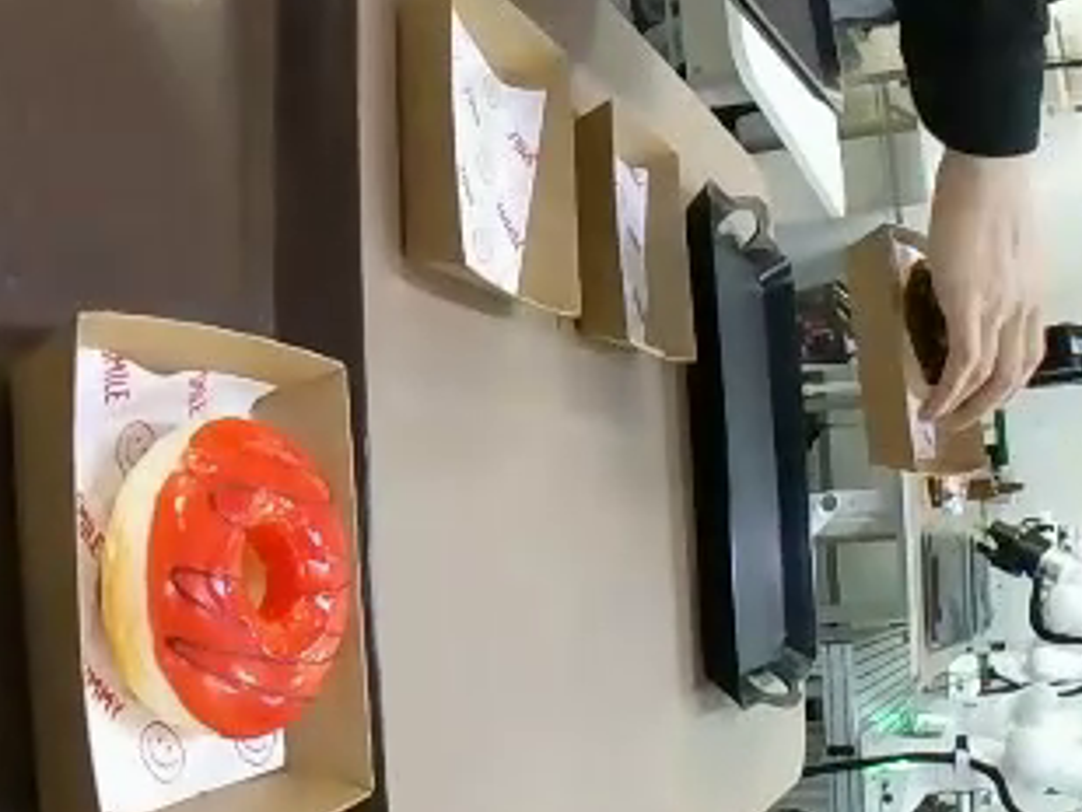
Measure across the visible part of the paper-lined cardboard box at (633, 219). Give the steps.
Actual size ≈ 14.8 cm
Edges: (629, 116), (639, 346)
Size in pixels = √((639 − 629)² + (346 − 116)²) = 230 px
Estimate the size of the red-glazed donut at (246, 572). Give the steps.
Actual size ≈ 9.0 cm
Edges: (229, 421), (229, 736)
Size in pixels = 736 − 421 = 315 px
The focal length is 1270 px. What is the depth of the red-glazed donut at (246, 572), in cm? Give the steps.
Distance = focal length × actual size / size in pixels = 1270 × 9.0 / 315 = 36.3 cm
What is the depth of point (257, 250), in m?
0.414
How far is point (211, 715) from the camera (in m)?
0.342
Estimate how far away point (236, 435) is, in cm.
35.5
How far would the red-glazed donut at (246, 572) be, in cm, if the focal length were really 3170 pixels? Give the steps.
Distance = focal length × actual size / size in pixels = 3170 × 9.0 / 315 = 90.6 cm
